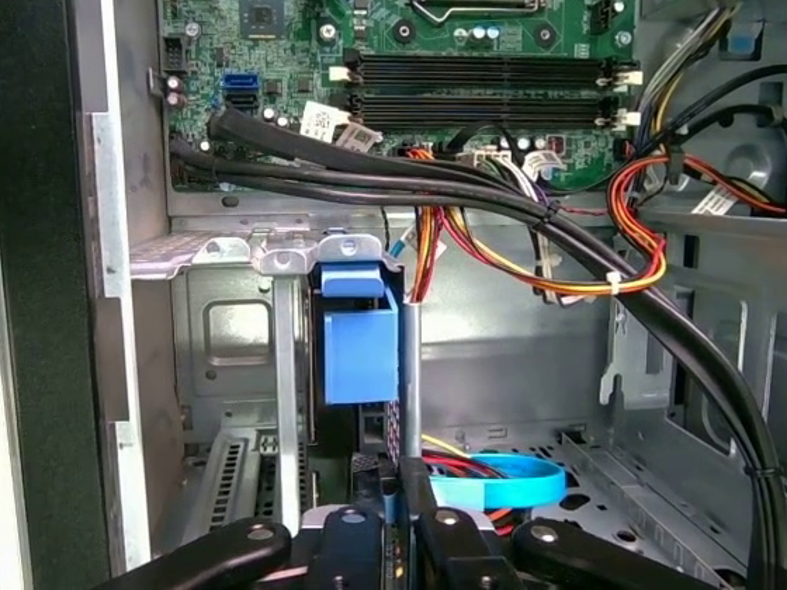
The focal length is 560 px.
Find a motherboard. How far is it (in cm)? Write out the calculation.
Location: (420, 28)
Edge pixels: (162, 52), (631, 52)
Span in the image = 631 - 162 = 469 px
Actual span ~ 24.4 cm
Depth = focal length * actual span / span in the image = 560 * 24.4 / 469 = 29.1 cm
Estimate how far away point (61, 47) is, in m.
0.123
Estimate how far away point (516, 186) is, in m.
0.258
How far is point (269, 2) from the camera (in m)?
0.274
